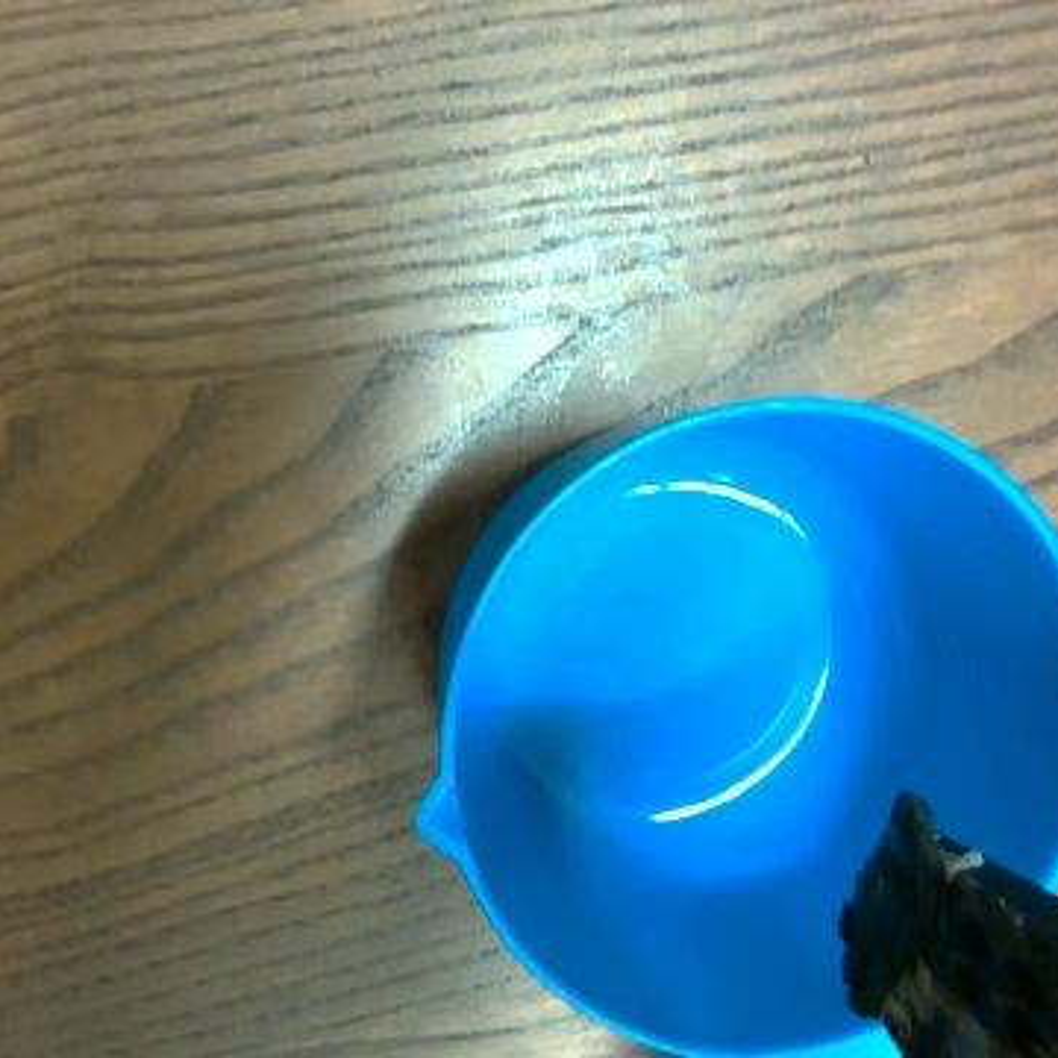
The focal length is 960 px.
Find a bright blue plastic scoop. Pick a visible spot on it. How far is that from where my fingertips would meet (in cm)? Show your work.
Where the fingertips would meet: pixel (414, 869), depth ≈ 9.5 cm
Bright blue plastic scoop: pixel (777, 633), depth ≈ 16.4 cm
Forward = object depth - fingertip depth = 16.4 - 9.5 = 6.9 cm
Right of the fingertips ≈ 6.2 cm
Down from the fingertips ≈ -1.6 cm
Total distance = √(forward² + right² + down²) = √(6.9² + 6.2² + (-1.6)²) = 9.4 cm
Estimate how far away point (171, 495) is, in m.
0.158
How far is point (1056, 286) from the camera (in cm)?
16.2
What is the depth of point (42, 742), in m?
0.162
